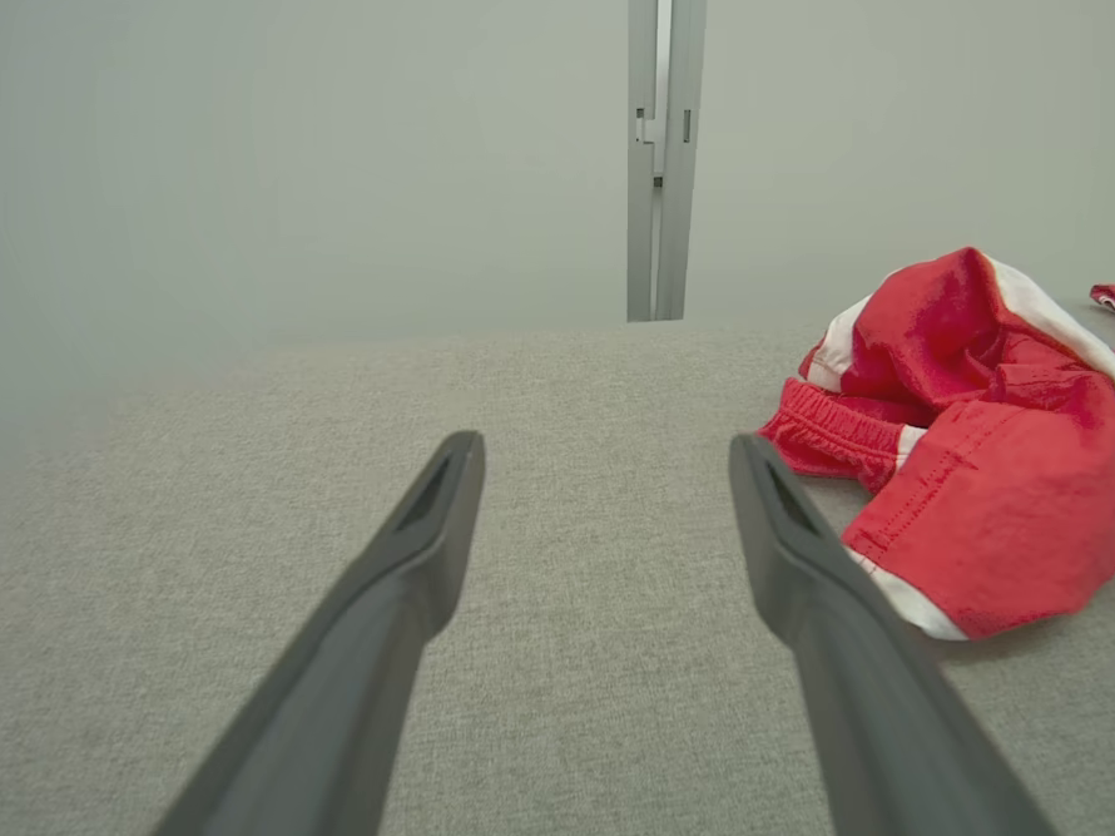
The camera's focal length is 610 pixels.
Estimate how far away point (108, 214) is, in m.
0.69
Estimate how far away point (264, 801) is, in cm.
5.2
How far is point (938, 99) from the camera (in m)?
0.73
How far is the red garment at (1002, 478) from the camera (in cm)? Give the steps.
Real size ≈ 16.6 cm
Endpoints: (837, 318), (1107, 579)
Size in pixels = √((1107 − 837)² + (579 − 318)²) = 376 px
Depth = focal length × real size / size in pixels = 610 × 16.6 / 376 = 26.9 cm
